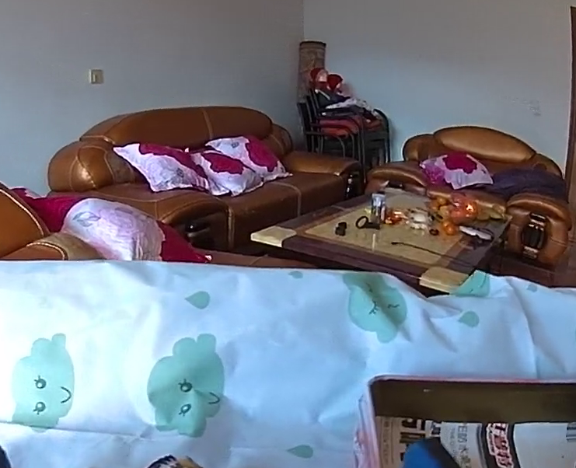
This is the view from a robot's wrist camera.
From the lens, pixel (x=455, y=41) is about 391.2 cm away.
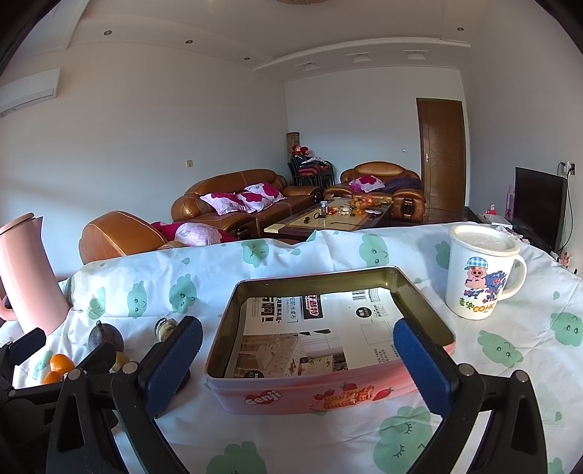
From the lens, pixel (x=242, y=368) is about 19.4 cm away.
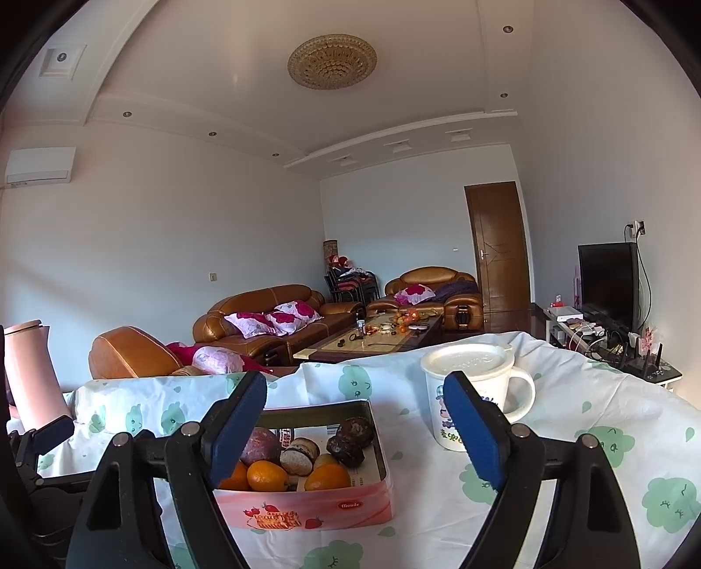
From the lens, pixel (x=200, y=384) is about 35.2 cm away.
